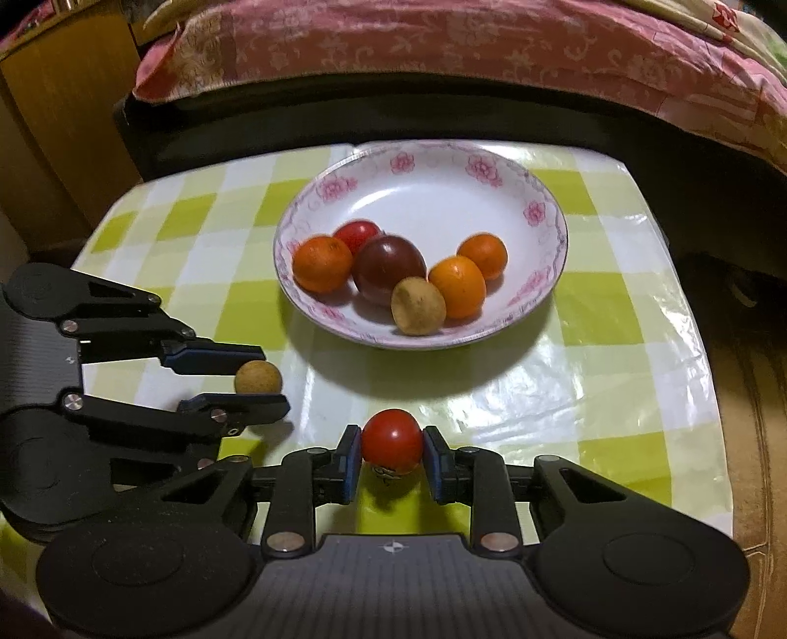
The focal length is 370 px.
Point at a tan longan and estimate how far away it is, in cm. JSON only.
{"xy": [418, 305], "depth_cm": 17.0}
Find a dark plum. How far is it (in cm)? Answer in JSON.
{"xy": [388, 268], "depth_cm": 18.7}
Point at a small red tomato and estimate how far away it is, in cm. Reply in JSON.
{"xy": [392, 441], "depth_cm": 14.1}
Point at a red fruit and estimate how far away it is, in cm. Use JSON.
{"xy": [358, 233], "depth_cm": 21.2}
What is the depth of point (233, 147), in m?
0.324
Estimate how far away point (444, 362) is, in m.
0.202
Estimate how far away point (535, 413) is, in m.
0.181
